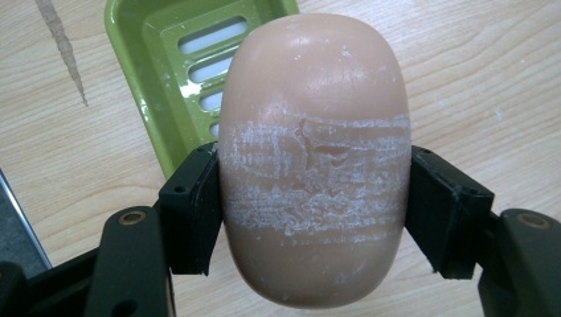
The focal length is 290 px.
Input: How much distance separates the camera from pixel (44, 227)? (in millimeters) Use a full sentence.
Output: Measured from the camera, pixel (44, 227) is 191 mm away.
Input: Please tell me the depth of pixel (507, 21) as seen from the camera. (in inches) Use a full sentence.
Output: From the lens, pixel (507, 21) is about 6.7 in away.
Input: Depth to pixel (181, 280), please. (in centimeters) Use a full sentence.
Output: Pixel (181, 280) is at a depth of 19.3 cm.
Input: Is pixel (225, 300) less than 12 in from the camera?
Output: yes
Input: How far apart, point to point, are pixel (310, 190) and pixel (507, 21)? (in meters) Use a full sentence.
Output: Measured in 3D, the distance from pixel (310, 190) to pixel (507, 21) is 0.188 m.
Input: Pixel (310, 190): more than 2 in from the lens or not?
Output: yes
